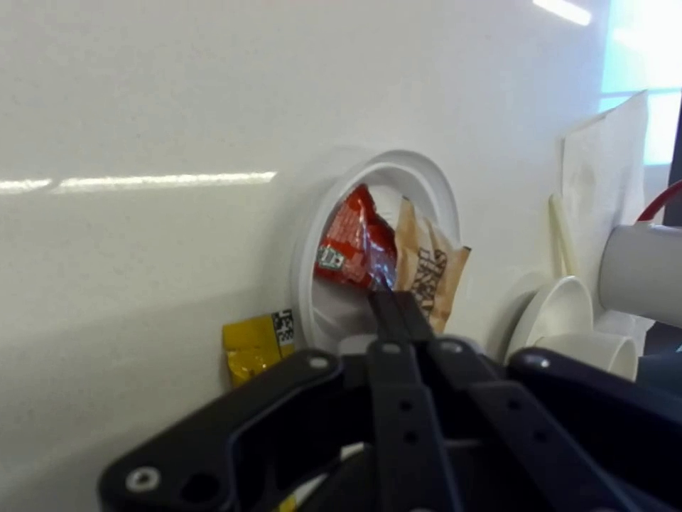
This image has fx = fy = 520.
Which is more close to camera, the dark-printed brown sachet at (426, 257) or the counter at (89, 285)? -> The counter sits closer.
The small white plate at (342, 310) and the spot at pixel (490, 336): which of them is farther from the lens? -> The farther one is the spot at pixel (490, 336).
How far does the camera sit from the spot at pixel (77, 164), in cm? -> Estimated at 12.0 cm.
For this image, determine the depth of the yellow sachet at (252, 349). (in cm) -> Around 16.3 cm.
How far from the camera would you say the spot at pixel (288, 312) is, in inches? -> It's 6.9 in away.
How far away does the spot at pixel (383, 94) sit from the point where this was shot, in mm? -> The depth is 199 mm.
